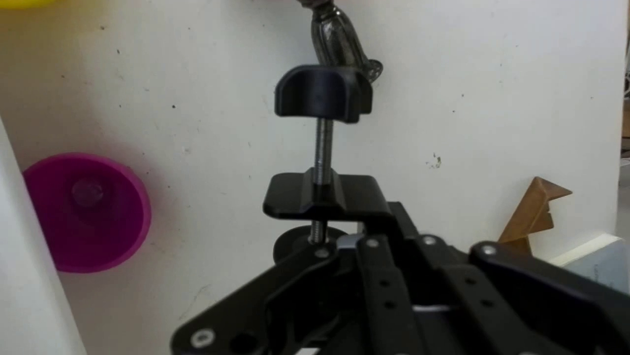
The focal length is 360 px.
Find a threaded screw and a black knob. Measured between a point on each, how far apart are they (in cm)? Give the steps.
Threaded screw: at (323, 153), depth ~ 14.8 cm
Black knob: at (315, 93), depth ~ 13.0 cm
Offset in the image plane ~ 2.0 cm
Depth offset = 14.8 - 13.0 = 1.8 cm
Total distance = sqrt(offset in the image plane**2 + depth offset**2) = sqrt(2.0**2 + 1.8**2) = 2.7 cm
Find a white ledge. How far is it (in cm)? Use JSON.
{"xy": [24, 246], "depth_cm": 13.9}
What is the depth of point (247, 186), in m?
0.23
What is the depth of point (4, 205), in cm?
13.4
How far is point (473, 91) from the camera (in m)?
0.26
